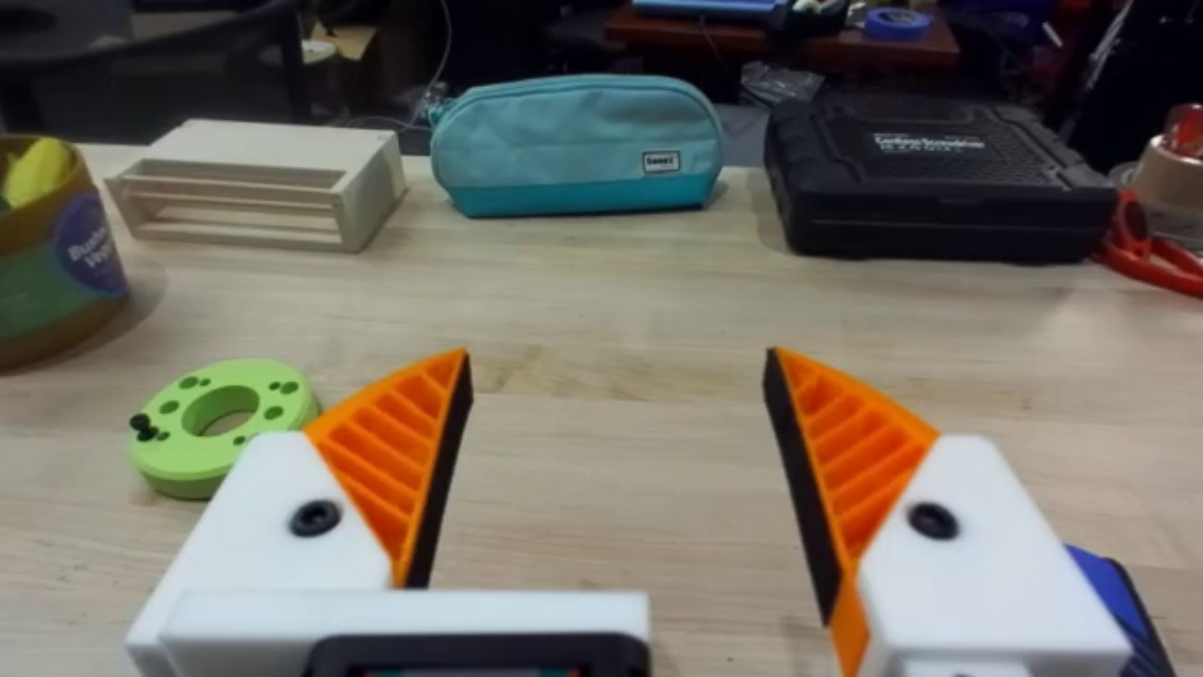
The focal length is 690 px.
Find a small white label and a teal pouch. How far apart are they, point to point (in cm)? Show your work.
Small white label: at (662, 160), depth ≈ 56.0 cm
Teal pouch: at (574, 143), depth ≈ 54.8 cm
Offset in the image plane ≈ 7.2 cm
Depth offset = 56.0 - 54.8 = 1.2 cm
Distance = sqrt(offset in the image plane^2 + depth offset^2) = sqrt(7.2^2 + 1.2^2) = 7.3 cm
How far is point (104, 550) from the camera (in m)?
0.323
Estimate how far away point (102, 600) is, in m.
0.303
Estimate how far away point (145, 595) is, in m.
0.306
